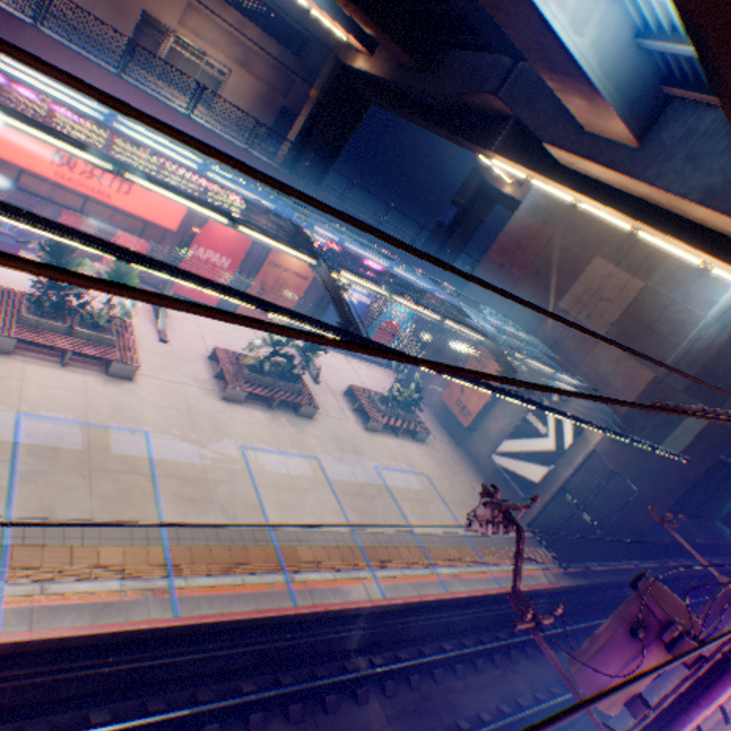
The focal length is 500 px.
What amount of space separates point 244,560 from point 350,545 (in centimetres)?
372

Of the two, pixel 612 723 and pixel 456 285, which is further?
pixel 456 285

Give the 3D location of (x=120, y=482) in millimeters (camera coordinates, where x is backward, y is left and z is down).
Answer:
(-12862, 5898, 2797)

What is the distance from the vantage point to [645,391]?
21298 millimetres

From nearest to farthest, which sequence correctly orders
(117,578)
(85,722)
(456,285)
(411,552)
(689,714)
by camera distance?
1. (689,714)
2. (85,722)
3. (117,578)
4. (411,552)
5. (456,285)

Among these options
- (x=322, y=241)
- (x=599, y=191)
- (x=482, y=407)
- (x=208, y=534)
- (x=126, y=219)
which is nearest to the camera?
(x=208, y=534)

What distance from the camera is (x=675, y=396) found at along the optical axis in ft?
75.4

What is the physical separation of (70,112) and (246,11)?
24431mm

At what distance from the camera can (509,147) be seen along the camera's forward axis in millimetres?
18041

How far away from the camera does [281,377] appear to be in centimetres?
2022

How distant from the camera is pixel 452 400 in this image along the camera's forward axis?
90.2 feet

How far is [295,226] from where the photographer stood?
13.8m

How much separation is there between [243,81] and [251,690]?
126 ft

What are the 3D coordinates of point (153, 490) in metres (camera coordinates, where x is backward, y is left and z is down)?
(-13.23, 5.26, 3.08)

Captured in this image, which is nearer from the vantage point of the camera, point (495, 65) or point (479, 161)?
point (495, 65)

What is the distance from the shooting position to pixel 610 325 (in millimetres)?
22633

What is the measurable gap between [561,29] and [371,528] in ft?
48.3

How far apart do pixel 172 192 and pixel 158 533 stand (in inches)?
303

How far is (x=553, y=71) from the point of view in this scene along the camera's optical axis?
11.7 m

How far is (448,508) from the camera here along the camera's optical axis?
68.8 feet

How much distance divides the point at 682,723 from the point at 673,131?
12541 millimetres

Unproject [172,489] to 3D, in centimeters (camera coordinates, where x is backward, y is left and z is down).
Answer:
(-1362, 494, 314)

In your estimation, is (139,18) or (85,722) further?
(139,18)
